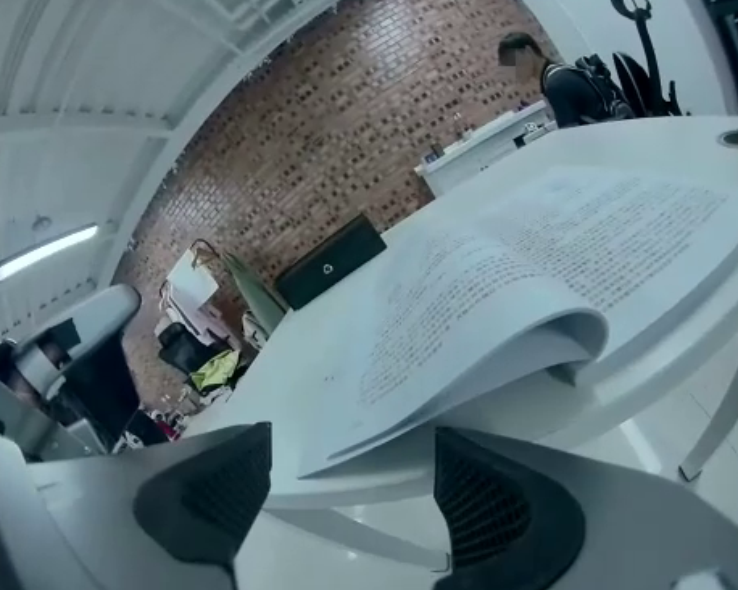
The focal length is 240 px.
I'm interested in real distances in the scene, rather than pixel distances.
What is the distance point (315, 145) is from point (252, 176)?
2.149 feet

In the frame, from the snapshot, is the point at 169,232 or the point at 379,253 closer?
the point at 379,253

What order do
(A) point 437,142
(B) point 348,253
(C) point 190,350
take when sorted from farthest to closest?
(C) point 190,350, (A) point 437,142, (B) point 348,253

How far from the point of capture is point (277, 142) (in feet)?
6.131

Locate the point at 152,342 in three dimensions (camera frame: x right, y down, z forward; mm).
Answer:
(-3463, 734, 3006)

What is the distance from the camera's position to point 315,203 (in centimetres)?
210.3

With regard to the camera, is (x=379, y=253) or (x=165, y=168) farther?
(x=165, y=168)

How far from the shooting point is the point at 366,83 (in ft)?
5.384

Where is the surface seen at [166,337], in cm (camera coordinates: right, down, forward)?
(-204.4, 41.7, 197.4)

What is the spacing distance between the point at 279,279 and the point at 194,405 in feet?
12.117

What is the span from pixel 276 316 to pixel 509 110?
2.754m

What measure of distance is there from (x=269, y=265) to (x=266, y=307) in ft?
1.703

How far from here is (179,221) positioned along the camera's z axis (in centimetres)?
218.8

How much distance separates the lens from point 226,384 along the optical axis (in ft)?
6.224

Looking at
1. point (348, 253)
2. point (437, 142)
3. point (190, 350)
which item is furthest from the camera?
point (190, 350)

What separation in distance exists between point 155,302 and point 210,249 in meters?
1.721

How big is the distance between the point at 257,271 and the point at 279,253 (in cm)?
34.7

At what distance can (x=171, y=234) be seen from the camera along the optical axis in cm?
224.9

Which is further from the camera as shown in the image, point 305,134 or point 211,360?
point 211,360

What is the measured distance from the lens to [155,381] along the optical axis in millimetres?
3446

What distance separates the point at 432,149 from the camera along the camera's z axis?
181.5 cm

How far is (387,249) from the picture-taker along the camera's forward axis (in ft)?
1.531

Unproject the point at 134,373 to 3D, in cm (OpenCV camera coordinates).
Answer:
(-461.5, 151.0, 343.4)
